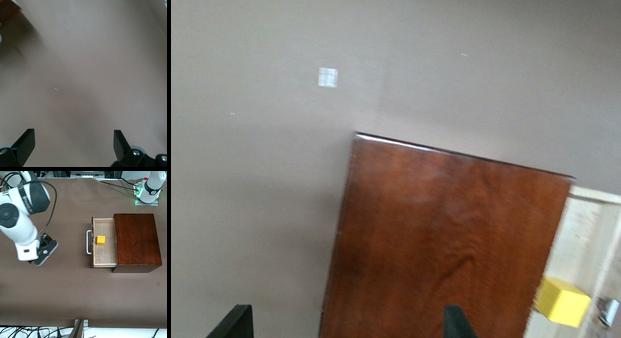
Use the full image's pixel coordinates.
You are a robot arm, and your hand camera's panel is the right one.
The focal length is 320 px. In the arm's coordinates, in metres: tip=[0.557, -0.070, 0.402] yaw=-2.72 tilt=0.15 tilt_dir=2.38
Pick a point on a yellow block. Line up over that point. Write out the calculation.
Yellow block: at (563, 302)
Spot straight below the gripper: (349, 211)
Offset right in the image ≈ 0.294 m
Offset up in the image ≈ -0.154 m
Image right, in the arm's axes = (cos(yaw), sin(yaw)) = (cos(-2.72), sin(-2.72)) = (-0.912, -0.409)
Image up, in the arm's axes = (-sin(yaw), cos(yaw)) = (0.409, -0.912)
Move = offset right · image right + offset up · image up = 0.294 · (-0.912, -0.409) + (-0.154) · (0.409, -0.912) = (-0.331, 0.020) m
Goal = tip + move = (0.557, -0.070) + (-0.331, 0.020) = (0.226, -0.050) m
Distance to move = √((-0.331)² + 0.020²) = 0.332 m
Already lined up (within 0.02 m)? 0.332 ≥ 0.02, so no
